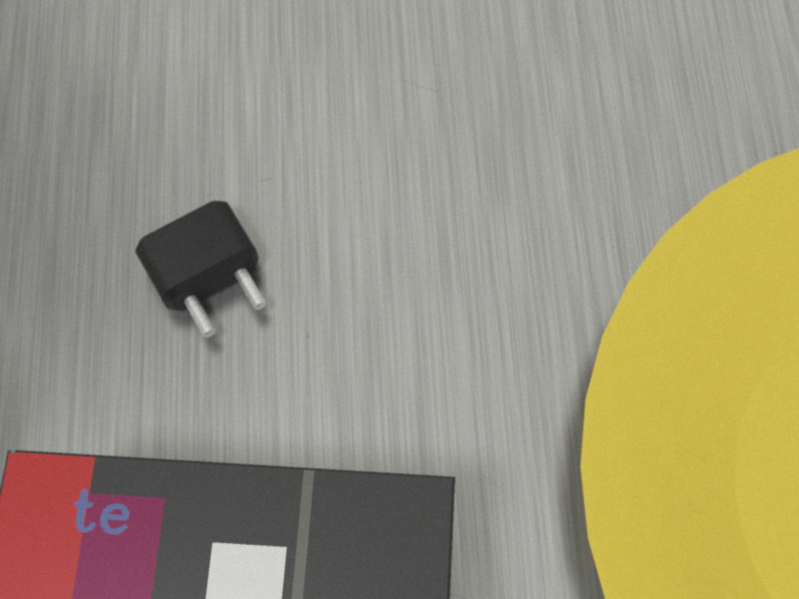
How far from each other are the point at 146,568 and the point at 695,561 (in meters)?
0.165

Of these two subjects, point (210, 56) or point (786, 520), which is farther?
point (210, 56)

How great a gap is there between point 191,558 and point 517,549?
0.115 m

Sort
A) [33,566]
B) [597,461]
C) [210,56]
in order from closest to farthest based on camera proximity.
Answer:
1. [33,566]
2. [597,461]
3. [210,56]

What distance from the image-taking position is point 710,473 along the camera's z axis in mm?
353

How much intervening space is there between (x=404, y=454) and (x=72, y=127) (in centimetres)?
17.1

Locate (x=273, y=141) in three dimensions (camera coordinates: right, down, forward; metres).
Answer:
(-0.046, -0.057, 0.404)

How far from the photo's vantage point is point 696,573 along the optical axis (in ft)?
1.107

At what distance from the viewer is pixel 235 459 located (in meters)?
0.361

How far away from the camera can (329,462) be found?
0.361m

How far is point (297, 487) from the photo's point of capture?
287 mm

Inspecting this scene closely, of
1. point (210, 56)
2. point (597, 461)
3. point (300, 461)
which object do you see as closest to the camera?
point (597, 461)

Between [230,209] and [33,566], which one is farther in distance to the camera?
[230,209]

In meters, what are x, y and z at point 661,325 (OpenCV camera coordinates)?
(0.084, 0.008, 0.359)

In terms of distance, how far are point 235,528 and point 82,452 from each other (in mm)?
101

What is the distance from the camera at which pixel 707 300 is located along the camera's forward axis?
0.366m

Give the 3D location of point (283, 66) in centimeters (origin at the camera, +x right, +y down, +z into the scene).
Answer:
(-4.3, -8.7, 41.6)

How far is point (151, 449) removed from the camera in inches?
14.27

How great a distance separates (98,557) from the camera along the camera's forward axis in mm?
280

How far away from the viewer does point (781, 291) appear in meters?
0.373

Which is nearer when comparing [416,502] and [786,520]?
[416,502]

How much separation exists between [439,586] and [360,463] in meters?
0.088

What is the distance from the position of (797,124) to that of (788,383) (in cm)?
10.1
